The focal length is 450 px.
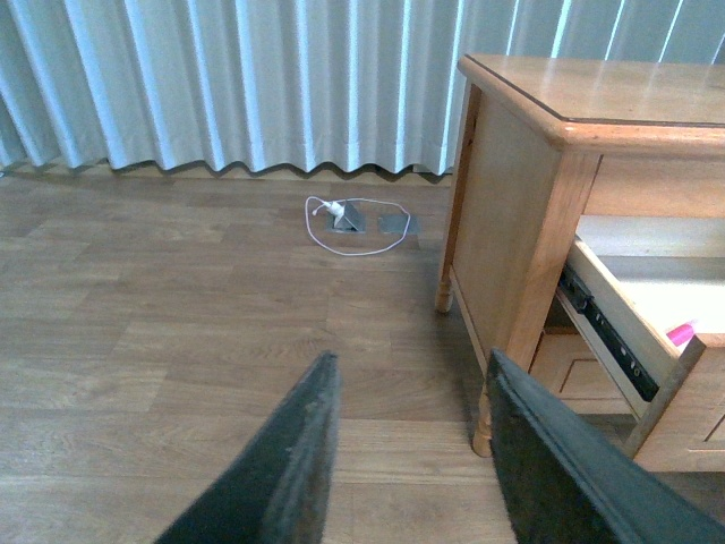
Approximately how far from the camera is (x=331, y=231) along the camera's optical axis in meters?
1.299

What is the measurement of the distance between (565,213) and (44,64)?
1.634 m

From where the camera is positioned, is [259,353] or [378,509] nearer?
[378,509]

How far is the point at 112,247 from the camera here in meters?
1.180

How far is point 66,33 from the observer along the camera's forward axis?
135.2 cm

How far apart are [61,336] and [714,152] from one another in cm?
106.6

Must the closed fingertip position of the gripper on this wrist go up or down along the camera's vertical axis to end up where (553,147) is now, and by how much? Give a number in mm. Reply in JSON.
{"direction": "up", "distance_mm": 137}

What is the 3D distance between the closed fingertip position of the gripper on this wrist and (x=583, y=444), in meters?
0.041

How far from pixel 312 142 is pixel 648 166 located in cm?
126.9

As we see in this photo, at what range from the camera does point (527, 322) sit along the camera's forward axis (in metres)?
0.520

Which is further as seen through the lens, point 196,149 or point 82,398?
point 196,149

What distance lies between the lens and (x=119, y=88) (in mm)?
1442

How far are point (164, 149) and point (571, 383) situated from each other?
1460mm

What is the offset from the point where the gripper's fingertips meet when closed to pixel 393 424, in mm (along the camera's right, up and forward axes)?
(42, -218, 640)

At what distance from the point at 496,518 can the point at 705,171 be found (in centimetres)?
48.8

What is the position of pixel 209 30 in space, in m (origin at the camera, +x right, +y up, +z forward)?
(-0.457, 0.739, 1.335)

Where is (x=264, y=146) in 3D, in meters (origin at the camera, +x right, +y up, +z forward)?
(-0.339, 0.456, 1.565)

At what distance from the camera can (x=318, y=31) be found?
1350 millimetres

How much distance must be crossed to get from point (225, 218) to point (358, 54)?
0.652 m

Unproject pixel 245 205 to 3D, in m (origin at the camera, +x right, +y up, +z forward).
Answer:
(-0.368, 0.229, 1.422)

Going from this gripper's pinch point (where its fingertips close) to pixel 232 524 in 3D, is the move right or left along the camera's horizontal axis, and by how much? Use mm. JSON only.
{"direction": "left", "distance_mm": 26}

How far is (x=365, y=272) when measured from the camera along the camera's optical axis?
1126mm

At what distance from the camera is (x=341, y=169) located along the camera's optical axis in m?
1.631

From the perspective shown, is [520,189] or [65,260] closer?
[520,189]

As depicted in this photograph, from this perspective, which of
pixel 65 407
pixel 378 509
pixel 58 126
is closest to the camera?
pixel 378 509

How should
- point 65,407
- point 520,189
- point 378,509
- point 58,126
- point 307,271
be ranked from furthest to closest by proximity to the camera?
1. point 58,126
2. point 307,271
3. point 65,407
4. point 378,509
5. point 520,189

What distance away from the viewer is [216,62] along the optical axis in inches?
54.79
